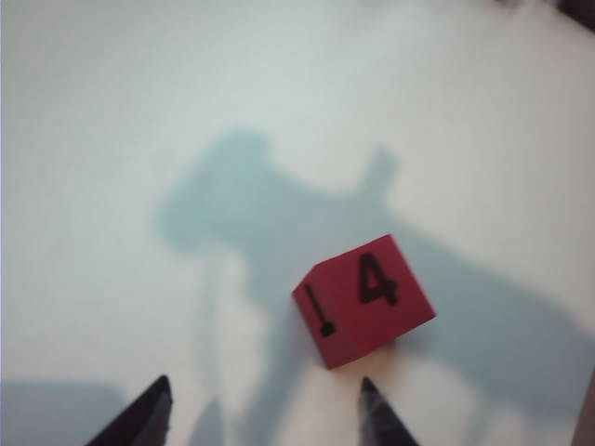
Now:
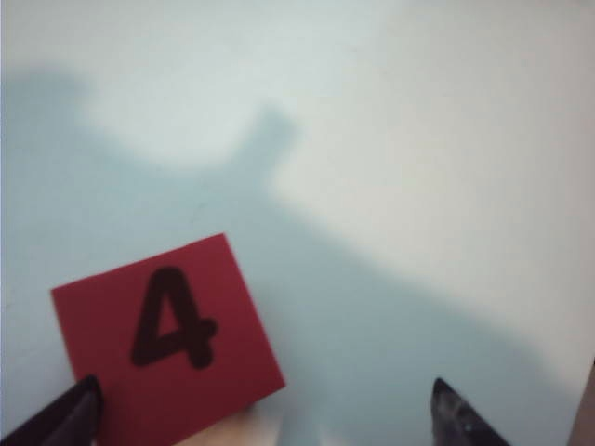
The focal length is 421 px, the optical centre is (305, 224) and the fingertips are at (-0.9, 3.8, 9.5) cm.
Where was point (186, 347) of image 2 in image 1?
[384, 295]
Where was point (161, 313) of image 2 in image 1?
[367, 277]
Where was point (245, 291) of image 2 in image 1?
[407, 266]
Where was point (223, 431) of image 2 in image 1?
[378, 357]
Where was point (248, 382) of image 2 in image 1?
[417, 313]
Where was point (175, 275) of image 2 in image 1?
[370, 257]
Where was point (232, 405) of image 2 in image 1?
[411, 325]
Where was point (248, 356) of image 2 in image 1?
[414, 300]
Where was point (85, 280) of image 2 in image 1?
[331, 259]
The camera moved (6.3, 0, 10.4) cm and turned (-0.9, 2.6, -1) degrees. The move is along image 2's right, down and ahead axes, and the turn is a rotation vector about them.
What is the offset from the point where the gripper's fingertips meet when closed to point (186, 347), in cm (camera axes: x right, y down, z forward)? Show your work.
Match in image 1: (384, 295)
Lens distortion: small
Corrected for the turn = (384, 295) rotated by (0.9, -2.6, 1) degrees = (363, 289)
Shift in x = 363 - 186 = 177 px
Pixels from centre = 363 - 305 = 58 px
Depth = (focal length * move right - pixels from centre * move ahead) / shift = (421 * 6.3 - 58 * 10.4) / 177 = (2652.3 - 603.2) / 177 = 2049.1 / 177 = 11.6 cm
Right of the camera = (x - centre x) * depth / focal length = (186 - 305) * 11.6 / 421 = -3.3 cm
Down from the camera = (y - centre y) * depth / focal length = (347 - 224) * 11.6 / 421 = 3.4 cm
Offset = (right, down, depth) - fingertips = (-3.3, 3.4, 11.6) - (-0.9, 3.8, 9.5) = (-2.4, -0.4, 2.1) cm
Would closing now pinch that exact spot? no
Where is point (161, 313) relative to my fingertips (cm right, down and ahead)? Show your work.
Match in image 1: (367, 277)
Lens distortion: small
Corrected for the turn = (367, 277) rotated by (0.9, -2.6, 1) degrees = (347, 271)
Shift in x = 347 - 161 = 186 px
Pixels from centre = 347 - 305 = 42 px
Depth = (focal length * move right - pixels from centre * move ahead) / shift = (421 * 6.3 - 42 * 10.4) / 186 = (2652.3 - 436.8) / 186 = 2215.5 / 186 = 11.9 cm
Right of the camera = (x - centre x) * depth / focal length = (161 - 305) * 11.9 / 421 = -4.1 cm
Down from the camera = (y - centre y) * depth / focal length = (313 - 224) * 11.9 / 421 = 2.5 cm
Offset = (right, down, depth) - fingertips = (-4.1, 2.5, 11.9) - (-0.9, 3.8, 9.5) = (-3.2, -1.3, 2.4) cm
Would closing now pinch that exact spot? no
